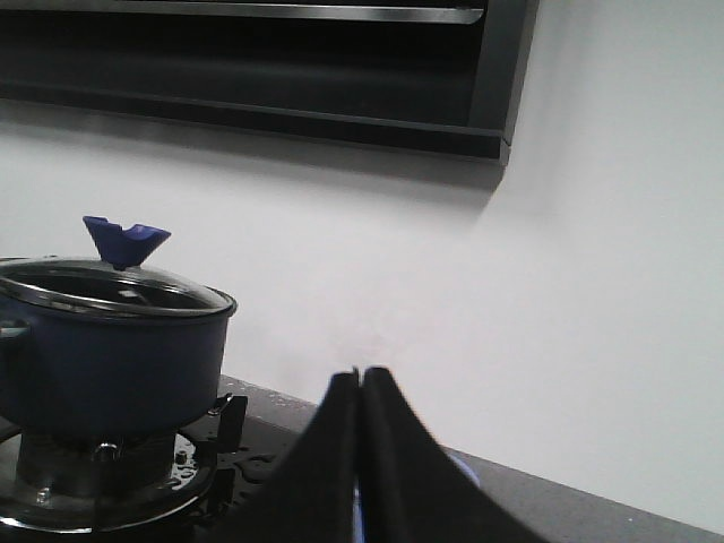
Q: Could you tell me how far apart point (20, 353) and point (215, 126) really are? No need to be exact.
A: Roughly 36 cm
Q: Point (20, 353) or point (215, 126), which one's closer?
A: Point (20, 353)
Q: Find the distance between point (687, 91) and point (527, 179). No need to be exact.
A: Roughly 16 cm
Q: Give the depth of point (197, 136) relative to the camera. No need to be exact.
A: Roughly 71 cm
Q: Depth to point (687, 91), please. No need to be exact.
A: Roughly 51 cm
